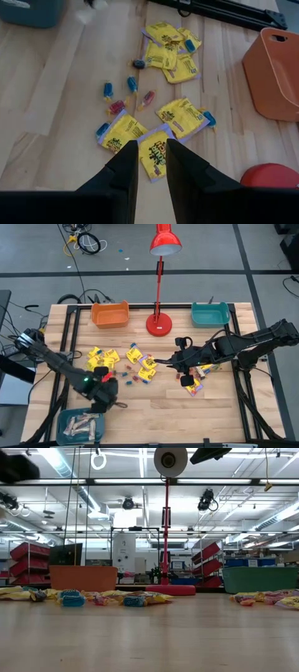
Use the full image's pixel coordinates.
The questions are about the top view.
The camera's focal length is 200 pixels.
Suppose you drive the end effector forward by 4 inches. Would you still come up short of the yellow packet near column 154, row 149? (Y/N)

Y

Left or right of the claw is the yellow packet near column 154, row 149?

Right

